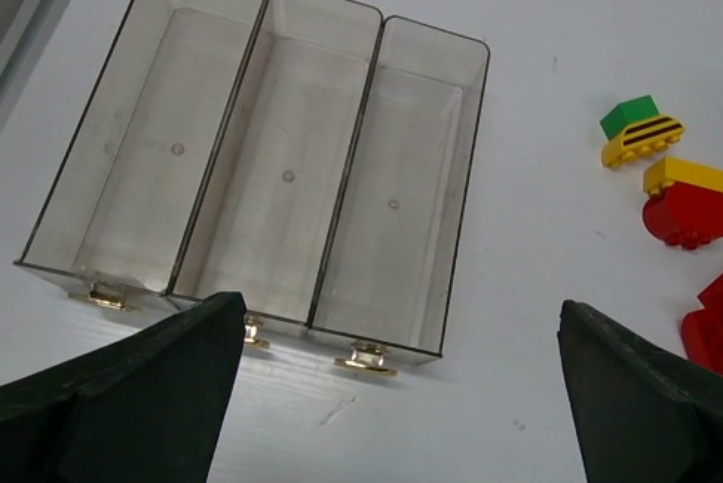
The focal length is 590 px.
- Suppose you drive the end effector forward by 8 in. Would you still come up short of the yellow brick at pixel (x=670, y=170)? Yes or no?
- Yes.
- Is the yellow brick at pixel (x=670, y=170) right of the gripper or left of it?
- Right.
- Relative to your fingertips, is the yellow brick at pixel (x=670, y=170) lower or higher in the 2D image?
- Higher.
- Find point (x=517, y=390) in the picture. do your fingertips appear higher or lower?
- Higher.
